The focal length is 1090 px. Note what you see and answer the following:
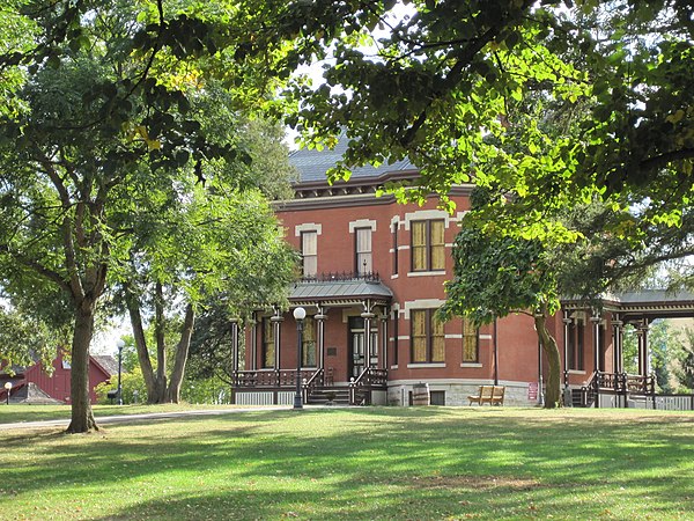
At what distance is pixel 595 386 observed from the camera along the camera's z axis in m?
45.5

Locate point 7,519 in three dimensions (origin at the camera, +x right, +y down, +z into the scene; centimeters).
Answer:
(-393, 299, 1266)

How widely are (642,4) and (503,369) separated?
116 ft

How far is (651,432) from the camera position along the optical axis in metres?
23.1

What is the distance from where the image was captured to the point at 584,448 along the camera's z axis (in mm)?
19250

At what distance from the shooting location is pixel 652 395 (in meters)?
47.0

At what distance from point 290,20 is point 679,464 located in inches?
406

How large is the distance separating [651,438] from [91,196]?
12.5 m

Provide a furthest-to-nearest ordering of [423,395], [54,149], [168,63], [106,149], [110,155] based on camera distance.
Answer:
1. [423,395]
2. [54,149]
3. [106,149]
4. [168,63]
5. [110,155]

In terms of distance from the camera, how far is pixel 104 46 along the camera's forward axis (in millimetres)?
22562

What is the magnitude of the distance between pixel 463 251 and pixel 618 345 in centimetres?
1794

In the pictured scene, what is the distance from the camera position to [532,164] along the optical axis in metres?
13.4

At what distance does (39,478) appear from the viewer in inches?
639

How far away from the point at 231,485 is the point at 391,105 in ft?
23.7

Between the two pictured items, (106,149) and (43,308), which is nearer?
(106,149)

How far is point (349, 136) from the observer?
1174cm

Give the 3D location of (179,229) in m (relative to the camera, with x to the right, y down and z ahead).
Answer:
(-3.32, -0.61, 21.73)

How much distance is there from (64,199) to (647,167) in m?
15.3

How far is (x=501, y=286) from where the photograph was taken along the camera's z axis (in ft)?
101

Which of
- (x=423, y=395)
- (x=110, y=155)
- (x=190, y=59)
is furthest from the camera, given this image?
(x=423, y=395)

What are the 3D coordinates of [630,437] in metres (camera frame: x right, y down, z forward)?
(5.67, 3.52, 21.84)

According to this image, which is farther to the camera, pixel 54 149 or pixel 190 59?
pixel 54 149
